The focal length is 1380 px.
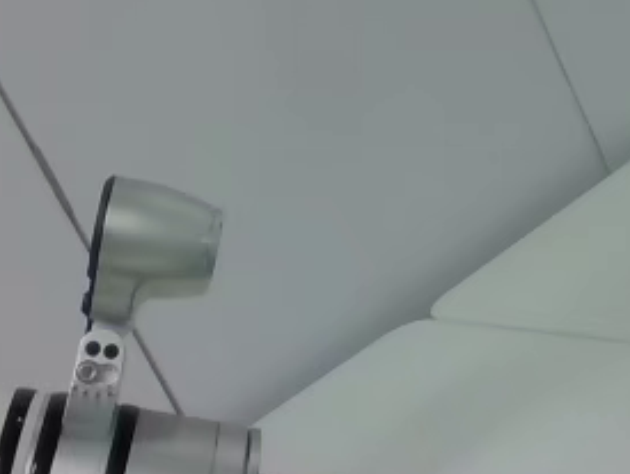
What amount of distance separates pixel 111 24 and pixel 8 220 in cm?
14.2

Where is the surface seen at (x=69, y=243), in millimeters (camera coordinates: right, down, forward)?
(-156, 4, 908)

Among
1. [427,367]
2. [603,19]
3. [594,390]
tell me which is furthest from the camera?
[603,19]

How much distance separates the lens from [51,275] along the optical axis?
904 millimetres

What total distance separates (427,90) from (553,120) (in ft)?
0.37

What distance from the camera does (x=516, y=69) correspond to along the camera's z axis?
3.393 ft

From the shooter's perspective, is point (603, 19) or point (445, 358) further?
point (603, 19)

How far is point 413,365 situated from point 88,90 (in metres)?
0.27

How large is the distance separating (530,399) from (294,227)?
0.862 ft

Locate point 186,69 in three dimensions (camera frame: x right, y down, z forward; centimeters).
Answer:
(-8.5, -11.2, 92.9)

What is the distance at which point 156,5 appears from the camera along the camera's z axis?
91.8 cm

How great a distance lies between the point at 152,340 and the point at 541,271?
26.5 cm

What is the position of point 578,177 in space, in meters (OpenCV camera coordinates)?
(0.204, -0.046, 1.064)

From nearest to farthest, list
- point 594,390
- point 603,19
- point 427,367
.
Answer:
point 594,390 → point 427,367 → point 603,19

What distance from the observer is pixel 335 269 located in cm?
98.3

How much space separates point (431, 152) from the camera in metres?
1.01

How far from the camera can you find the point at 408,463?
76.5 cm

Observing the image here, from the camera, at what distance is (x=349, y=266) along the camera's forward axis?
0.99 metres

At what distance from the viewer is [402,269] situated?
100.5 centimetres

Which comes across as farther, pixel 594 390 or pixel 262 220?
pixel 262 220

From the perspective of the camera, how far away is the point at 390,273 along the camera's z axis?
1.00 meters

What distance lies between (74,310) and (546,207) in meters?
0.36

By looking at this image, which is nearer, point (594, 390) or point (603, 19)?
point (594, 390)
